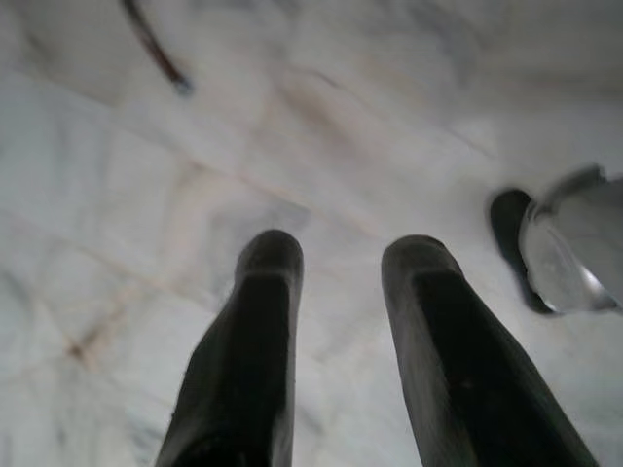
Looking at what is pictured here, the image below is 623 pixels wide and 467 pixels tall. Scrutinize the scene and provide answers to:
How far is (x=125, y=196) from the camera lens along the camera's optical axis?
2.444ft

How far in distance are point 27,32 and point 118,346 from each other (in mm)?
690

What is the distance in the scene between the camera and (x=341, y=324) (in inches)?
24.81

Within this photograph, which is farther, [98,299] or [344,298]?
[98,299]

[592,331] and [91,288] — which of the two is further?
[91,288]

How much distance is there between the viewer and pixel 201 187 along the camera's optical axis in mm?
661

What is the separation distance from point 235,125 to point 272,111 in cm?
6.5

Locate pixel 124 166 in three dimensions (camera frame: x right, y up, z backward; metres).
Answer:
(-0.362, 0.125, -0.750)

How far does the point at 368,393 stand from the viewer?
2.081 feet

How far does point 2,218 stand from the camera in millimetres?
830

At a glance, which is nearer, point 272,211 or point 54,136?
point 272,211

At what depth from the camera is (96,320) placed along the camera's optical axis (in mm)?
775

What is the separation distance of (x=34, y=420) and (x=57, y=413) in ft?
0.22

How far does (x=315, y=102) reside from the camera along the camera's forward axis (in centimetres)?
59.5

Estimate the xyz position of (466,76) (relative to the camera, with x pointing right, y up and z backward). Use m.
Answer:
(0.211, 0.217, -0.545)

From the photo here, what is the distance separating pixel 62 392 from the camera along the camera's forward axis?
0.82 m

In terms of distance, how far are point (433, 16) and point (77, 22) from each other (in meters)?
0.72

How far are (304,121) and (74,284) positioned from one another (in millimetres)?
568

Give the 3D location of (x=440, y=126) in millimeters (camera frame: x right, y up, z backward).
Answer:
(179, 150, -560)

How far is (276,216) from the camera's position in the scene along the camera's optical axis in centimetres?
63.0

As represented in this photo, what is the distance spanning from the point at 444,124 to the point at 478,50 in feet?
0.35
